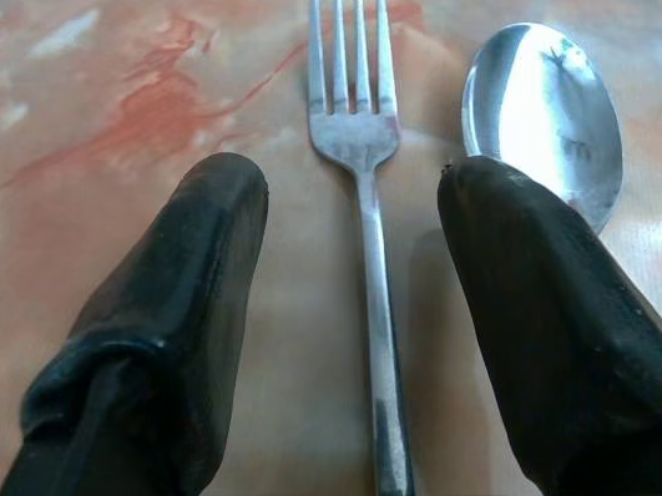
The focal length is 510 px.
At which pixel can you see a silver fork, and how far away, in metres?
(360, 128), 0.130 metres

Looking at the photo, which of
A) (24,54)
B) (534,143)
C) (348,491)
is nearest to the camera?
(348,491)

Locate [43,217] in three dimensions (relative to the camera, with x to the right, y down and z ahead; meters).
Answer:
(-0.068, -0.007, 0.117)

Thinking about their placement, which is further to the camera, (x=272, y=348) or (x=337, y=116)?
(x=337, y=116)

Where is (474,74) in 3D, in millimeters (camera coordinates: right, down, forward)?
(36, -43, 121)

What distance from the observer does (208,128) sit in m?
0.132

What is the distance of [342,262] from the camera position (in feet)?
0.362

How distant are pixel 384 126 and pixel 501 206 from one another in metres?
0.059

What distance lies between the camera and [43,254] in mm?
112

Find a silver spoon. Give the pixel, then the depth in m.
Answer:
(542, 115), 0.115 m

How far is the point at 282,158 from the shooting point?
0.415 ft

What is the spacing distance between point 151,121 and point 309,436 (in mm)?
91

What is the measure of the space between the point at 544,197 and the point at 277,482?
0.066 meters

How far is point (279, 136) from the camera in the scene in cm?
13.0

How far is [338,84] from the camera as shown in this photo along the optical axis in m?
0.138

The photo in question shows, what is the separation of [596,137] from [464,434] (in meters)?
0.077

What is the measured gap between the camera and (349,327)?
4.04 inches

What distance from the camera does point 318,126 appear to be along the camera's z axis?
0.130 meters

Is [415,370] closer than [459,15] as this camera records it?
Yes
